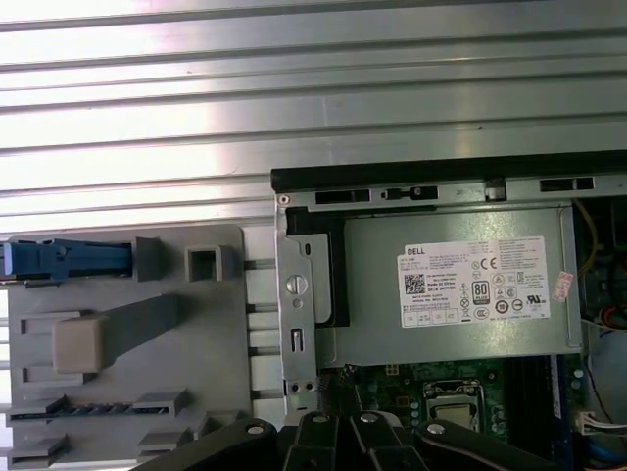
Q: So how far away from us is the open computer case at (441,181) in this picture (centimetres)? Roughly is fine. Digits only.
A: 19
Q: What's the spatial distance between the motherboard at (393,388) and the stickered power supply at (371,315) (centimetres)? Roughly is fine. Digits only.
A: 17
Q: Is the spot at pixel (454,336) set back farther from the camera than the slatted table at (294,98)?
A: No
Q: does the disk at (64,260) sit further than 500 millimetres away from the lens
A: No
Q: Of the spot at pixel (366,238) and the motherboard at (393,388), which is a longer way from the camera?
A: motherboard at (393,388)
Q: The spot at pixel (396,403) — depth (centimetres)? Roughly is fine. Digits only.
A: 33
